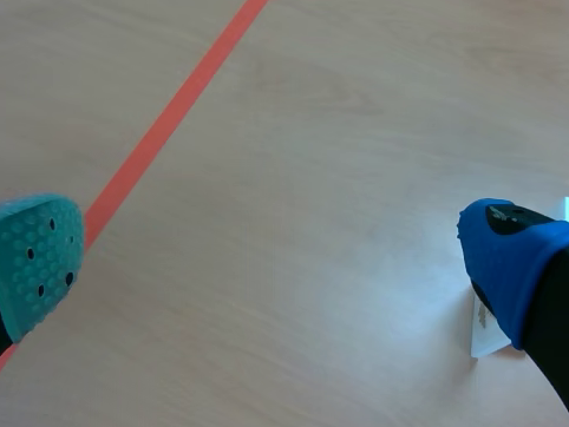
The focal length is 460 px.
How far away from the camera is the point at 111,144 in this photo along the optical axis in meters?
0.39

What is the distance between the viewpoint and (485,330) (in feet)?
0.92

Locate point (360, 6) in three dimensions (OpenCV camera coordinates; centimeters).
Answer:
(7.8, -21.3, 46.4)

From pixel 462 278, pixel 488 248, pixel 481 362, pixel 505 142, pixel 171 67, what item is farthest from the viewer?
pixel 171 67

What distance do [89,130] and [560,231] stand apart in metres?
0.39

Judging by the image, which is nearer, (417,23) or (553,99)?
(553,99)

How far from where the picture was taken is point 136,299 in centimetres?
32.7

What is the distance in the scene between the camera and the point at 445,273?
326mm

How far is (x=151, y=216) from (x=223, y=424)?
0.520 ft

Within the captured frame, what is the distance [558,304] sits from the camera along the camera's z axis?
80 millimetres

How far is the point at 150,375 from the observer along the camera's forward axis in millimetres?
302

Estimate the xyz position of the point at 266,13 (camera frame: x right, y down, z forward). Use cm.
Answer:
(-1.8, -20.2, 46.4)

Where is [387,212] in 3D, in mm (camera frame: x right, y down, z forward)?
(79, -1, 351)

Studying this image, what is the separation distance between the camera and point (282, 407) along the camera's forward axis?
28.9cm

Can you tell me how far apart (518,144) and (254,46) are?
0.843 ft

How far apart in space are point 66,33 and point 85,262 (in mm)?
253

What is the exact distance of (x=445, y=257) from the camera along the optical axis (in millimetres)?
332

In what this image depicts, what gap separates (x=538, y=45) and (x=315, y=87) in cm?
22.7

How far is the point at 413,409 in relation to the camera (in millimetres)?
285

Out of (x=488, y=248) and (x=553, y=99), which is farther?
(x=553, y=99)

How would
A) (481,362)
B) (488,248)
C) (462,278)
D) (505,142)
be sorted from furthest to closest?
1. (505,142)
2. (462,278)
3. (481,362)
4. (488,248)

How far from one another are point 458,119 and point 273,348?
0.25 metres

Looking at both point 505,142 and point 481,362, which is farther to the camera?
point 505,142
